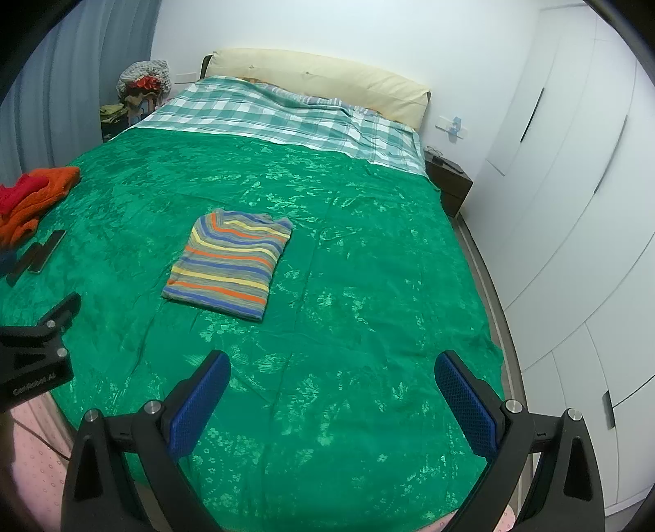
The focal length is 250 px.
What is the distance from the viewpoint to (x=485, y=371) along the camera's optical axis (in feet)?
1.295

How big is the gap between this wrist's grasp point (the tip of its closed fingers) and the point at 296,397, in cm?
23.3

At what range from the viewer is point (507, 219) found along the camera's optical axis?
1.225 meters

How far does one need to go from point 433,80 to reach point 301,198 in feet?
4.957

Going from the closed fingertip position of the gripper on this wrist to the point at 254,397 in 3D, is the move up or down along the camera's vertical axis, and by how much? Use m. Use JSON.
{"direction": "down", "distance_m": 0.123}

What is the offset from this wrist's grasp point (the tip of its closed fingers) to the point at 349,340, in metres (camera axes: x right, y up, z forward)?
(0.028, -0.061, 0.271)

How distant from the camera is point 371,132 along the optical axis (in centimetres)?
125.7

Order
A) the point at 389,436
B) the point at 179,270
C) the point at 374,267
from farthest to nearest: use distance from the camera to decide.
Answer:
the point at 374,267, the point at 179,270, the point at 389,436

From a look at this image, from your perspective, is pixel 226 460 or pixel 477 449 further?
pixel 226 460

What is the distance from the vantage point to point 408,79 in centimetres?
124.0

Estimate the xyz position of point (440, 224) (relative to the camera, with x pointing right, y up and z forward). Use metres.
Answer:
(0.357, 0.186, 0.761)

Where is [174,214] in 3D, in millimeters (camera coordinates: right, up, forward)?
(-385, 162, 515)

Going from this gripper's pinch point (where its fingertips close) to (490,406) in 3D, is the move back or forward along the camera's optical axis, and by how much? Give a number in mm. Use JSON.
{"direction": "back", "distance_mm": 60}

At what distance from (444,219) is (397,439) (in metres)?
0.727

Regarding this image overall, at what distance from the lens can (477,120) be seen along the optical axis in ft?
4.386

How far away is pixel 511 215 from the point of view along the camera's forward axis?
1.186m

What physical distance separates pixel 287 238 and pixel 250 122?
1066mm

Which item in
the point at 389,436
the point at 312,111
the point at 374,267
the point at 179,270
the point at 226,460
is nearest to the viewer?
the point at 226,460

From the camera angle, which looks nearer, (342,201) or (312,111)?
(342,201)

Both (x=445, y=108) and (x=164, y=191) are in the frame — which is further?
(x=445, y=108)

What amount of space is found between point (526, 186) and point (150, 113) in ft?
9.442

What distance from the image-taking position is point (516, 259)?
1.098 metres

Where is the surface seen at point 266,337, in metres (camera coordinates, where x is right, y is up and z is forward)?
(-0.100, -0.087, 0.373)

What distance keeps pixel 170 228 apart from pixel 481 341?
0.716m

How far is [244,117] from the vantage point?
1152 millimetres

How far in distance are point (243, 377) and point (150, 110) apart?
96.46 inches

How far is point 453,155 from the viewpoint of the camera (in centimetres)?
158.5
